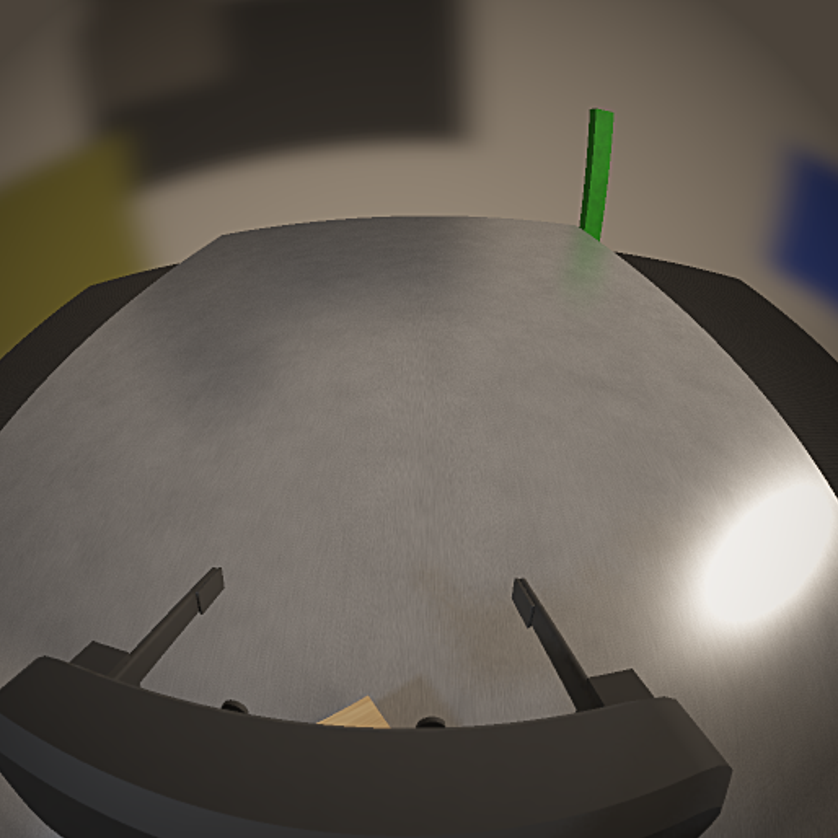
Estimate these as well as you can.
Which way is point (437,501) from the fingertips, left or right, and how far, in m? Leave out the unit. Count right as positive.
0.044
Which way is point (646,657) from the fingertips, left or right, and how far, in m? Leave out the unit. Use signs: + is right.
0.179
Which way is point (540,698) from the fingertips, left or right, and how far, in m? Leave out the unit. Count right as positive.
0.099
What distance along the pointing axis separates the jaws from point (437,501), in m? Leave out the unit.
0.176
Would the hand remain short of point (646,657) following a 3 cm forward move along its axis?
yes
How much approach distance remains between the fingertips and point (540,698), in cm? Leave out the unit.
4.4
